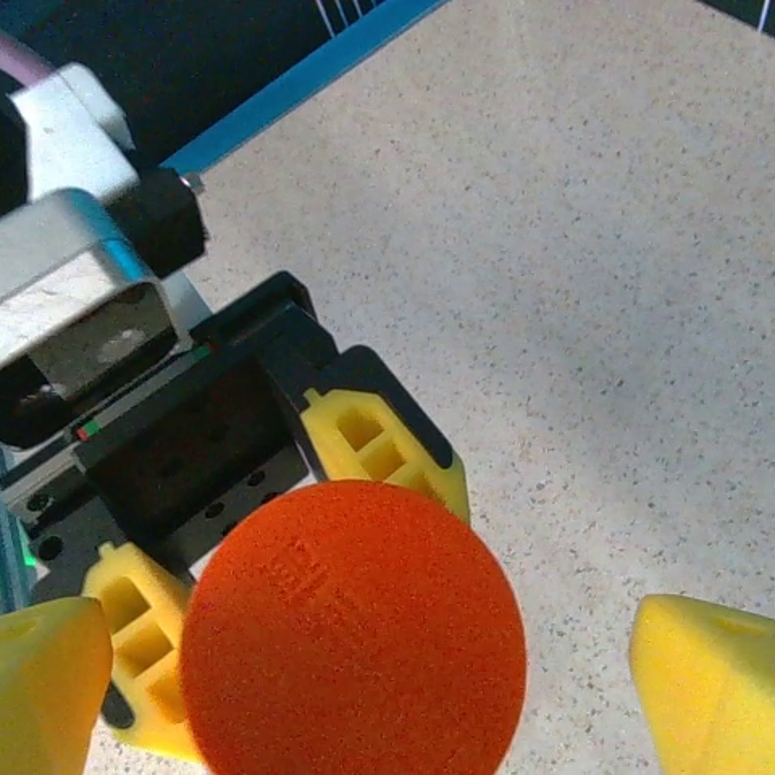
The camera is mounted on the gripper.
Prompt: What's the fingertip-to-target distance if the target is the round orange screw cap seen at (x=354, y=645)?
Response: 0.6 cm from the fingertips.

